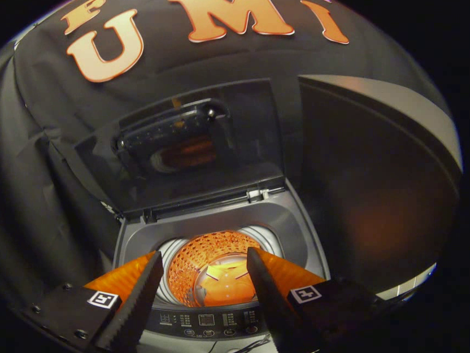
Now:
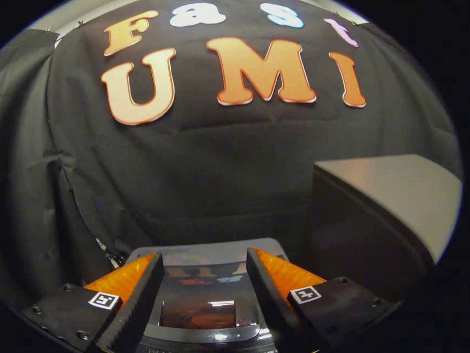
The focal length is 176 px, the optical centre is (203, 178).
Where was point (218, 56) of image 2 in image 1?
[182, 5]
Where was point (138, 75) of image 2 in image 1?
[103, 38]
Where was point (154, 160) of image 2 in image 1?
[137, 107]
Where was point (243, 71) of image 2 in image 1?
[211, 13]
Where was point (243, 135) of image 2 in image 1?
[222, 68]
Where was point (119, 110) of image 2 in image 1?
[91, 71]
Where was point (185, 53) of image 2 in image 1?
[147, 10]
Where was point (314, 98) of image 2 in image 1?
[292, 32]
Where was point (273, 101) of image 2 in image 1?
[248, 34]
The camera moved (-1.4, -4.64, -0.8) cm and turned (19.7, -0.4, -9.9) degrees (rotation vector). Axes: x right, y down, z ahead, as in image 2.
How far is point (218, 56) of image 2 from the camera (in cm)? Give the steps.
In image 1: (182, 5)
Lens distortion: too large to triangulate
Estimated depth ≈ 44.6 cm
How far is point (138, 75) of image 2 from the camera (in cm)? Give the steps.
In image 1: (103, 38)
Lens distortion: too large to triangulate
Estimated depth ≈ 49.5 cm
